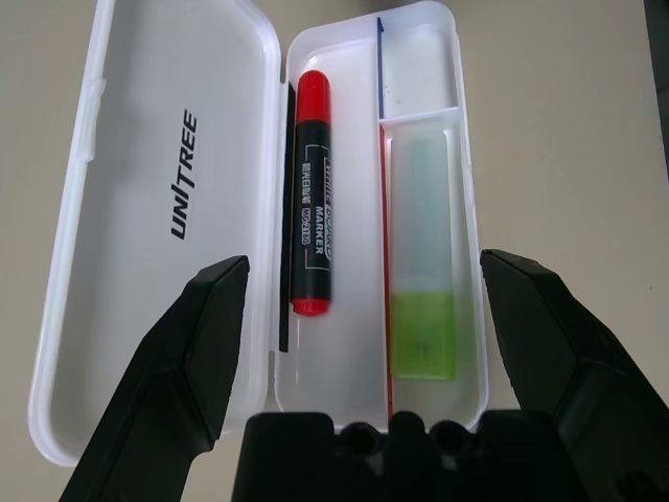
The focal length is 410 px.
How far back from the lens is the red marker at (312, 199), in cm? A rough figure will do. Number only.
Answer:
19
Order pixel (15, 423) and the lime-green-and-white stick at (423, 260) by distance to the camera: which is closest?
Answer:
lime-green-and-white stick at (423, 260)
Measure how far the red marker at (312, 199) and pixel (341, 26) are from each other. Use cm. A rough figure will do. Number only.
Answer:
10
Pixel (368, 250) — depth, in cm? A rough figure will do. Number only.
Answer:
19
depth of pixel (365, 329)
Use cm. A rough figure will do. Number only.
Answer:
18
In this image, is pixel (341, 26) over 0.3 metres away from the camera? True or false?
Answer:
False
